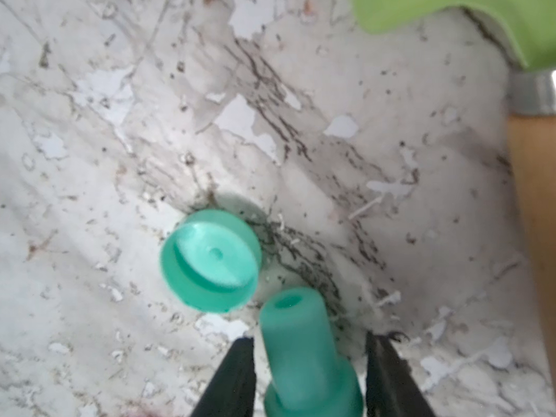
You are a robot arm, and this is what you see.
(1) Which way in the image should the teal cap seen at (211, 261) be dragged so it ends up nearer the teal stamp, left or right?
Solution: right
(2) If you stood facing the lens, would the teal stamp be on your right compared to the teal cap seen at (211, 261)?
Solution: no
